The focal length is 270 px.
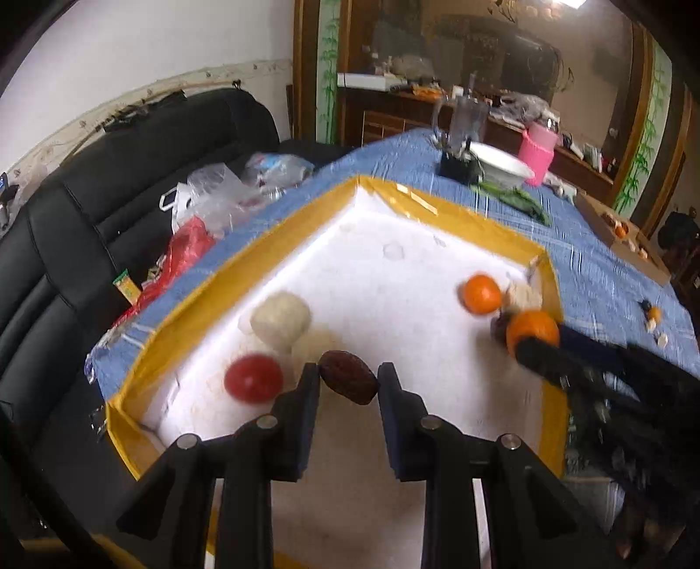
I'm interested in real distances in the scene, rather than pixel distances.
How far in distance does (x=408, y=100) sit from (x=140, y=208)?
99.3 centimetres

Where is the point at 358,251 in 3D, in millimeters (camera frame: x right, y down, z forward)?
(10, -46, 246)

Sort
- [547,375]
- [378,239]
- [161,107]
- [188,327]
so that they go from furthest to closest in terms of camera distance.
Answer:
[161,107]
[378,239]
[188,327]
[547,375]

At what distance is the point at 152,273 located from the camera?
2.117 ft

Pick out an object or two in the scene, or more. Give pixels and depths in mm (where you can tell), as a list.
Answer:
- yellow-rimmed tray (477,228): 258 mm
- red tomato (254,377): 129 mm
- dark red date (351,382): 110 mm
- cardboard box (626,237)
- black sofa (110,183)

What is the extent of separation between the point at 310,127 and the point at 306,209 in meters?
1.304

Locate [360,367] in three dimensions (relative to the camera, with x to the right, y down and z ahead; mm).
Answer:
(6, 29, 115)

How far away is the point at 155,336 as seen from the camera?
11.8cm

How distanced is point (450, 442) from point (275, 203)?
0.991ft

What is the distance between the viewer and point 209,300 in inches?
6.01

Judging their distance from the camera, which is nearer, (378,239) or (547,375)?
(547,375)

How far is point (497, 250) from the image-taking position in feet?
0.848

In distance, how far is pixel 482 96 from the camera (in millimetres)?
754

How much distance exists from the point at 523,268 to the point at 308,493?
0.949ft

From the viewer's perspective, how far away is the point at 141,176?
56.9cm

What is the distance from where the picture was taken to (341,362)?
0.380 ft

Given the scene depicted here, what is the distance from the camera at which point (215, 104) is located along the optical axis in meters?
0.707

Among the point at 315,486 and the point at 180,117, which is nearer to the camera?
the point at 315,486
